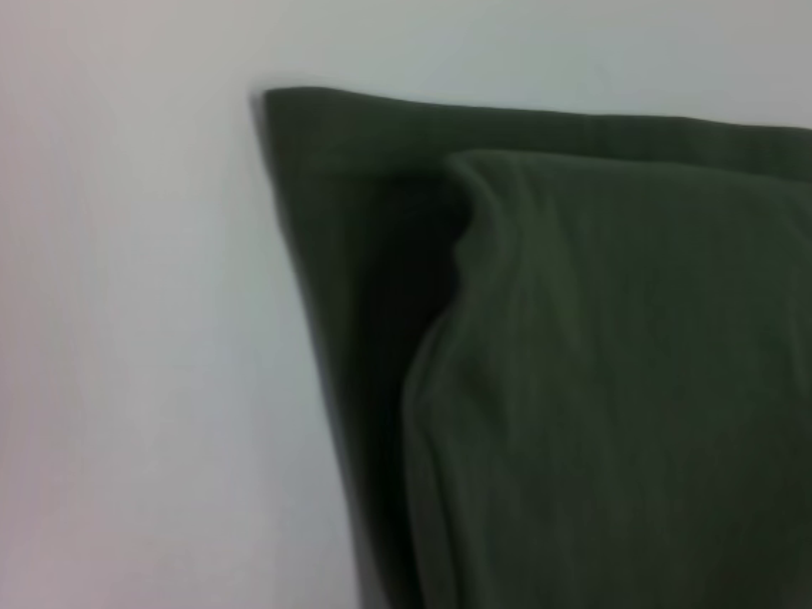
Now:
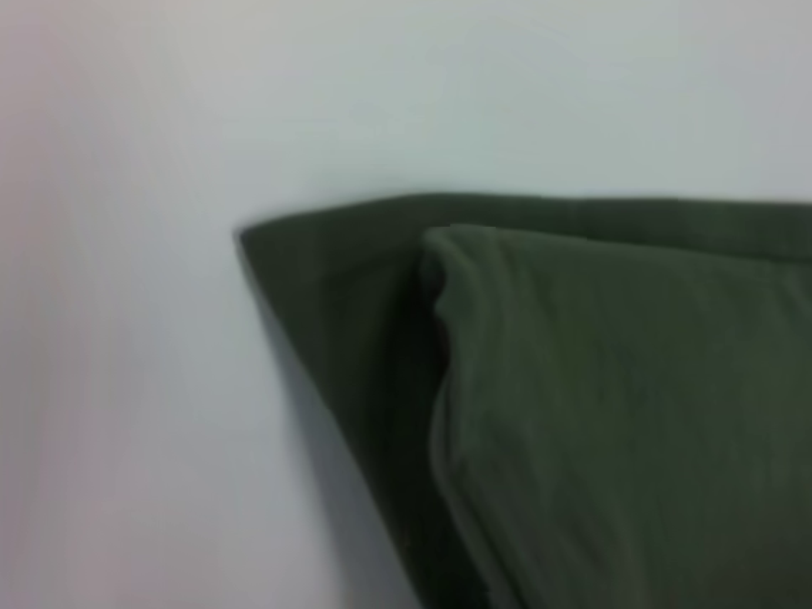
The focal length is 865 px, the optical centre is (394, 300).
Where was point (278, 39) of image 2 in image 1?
out of view
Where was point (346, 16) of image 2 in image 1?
out of view
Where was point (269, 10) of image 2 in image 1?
out of view
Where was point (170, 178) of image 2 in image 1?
out of view
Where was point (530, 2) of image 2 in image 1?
out of view
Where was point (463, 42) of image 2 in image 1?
out of view
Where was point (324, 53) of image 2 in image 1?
out of view
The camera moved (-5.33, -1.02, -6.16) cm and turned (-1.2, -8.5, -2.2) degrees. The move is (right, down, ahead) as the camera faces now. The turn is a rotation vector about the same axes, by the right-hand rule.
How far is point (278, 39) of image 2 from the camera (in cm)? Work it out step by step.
Match in image 1: out of view, so can't triangulate
Estimated depth ≈ 23.6 cm
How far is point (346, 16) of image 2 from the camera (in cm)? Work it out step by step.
Match in image 1: out of view, so can't triangulate
Estimated depth ≈ 24.6 cm
